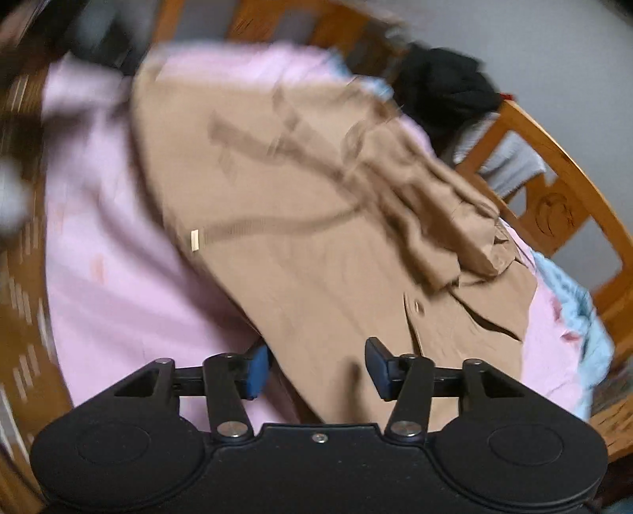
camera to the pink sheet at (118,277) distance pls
around 15.7 cm
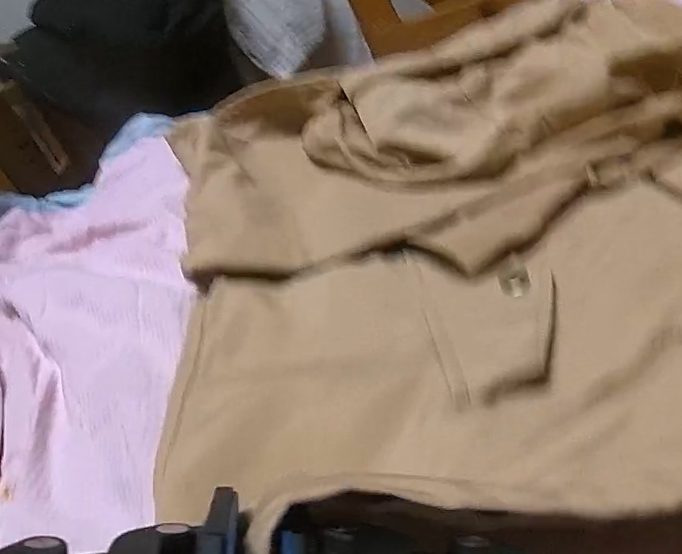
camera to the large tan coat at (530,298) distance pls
around 25.7 cm
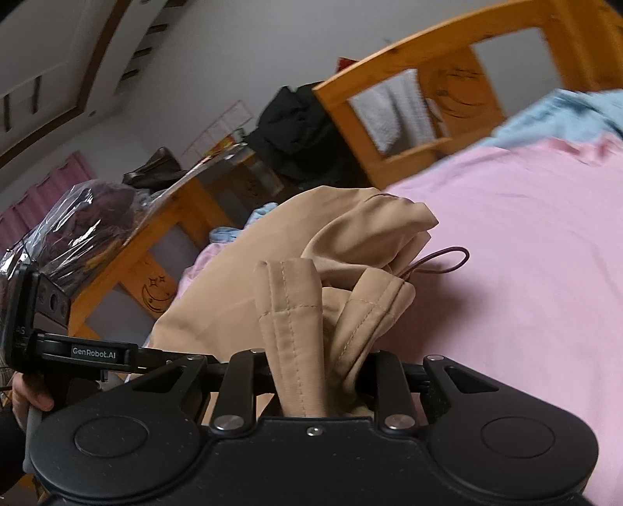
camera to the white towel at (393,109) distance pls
around 80.1 cm
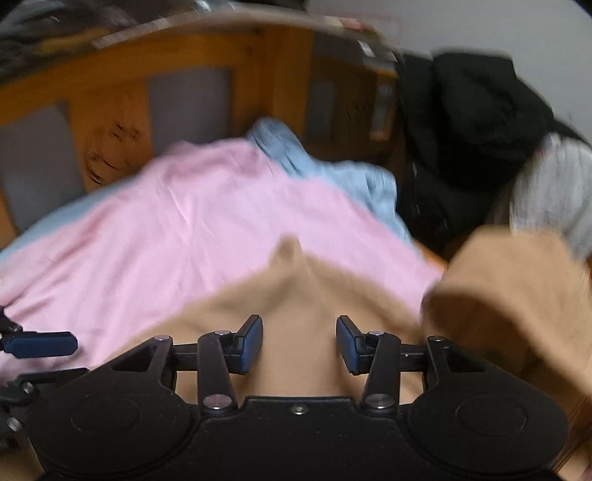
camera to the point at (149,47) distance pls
around 24.2 cm
